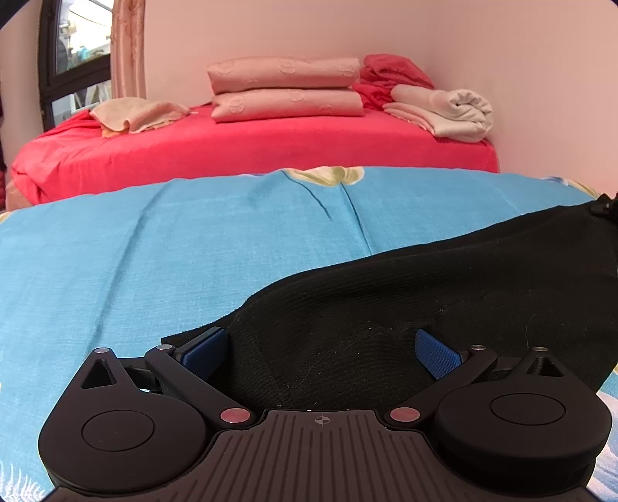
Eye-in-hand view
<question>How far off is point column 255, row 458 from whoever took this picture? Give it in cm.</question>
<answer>5 centimetres</answer>
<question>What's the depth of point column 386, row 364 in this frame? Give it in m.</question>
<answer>0.13 metres</answer>
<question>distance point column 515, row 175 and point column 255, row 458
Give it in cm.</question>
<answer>59 centimetres</answer>
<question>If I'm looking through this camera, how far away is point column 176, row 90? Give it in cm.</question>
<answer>116 centimetres</answer>
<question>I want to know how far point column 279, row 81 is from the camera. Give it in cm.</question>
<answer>78 centimetres</answer>
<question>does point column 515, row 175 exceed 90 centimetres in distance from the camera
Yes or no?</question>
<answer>no</answer>
